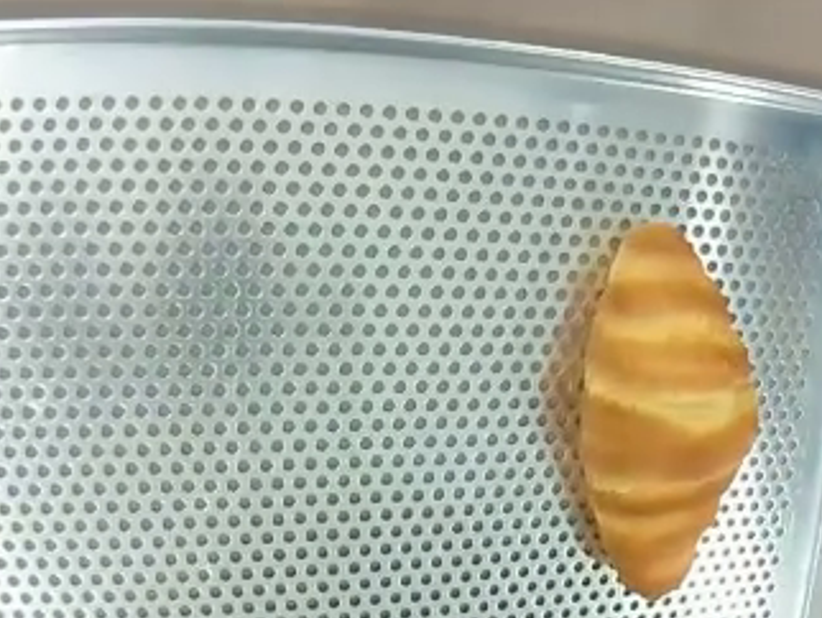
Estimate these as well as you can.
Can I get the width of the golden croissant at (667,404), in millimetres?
Something like 64 millimetres.
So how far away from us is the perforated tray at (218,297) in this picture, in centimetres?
About 30.4 centimetres.
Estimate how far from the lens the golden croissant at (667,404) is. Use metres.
Depth: 0.321 metres.
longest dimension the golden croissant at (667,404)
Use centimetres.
Approximately 14.1 centimetres.
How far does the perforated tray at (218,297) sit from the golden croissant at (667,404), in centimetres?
I get 16.0 centimetres.
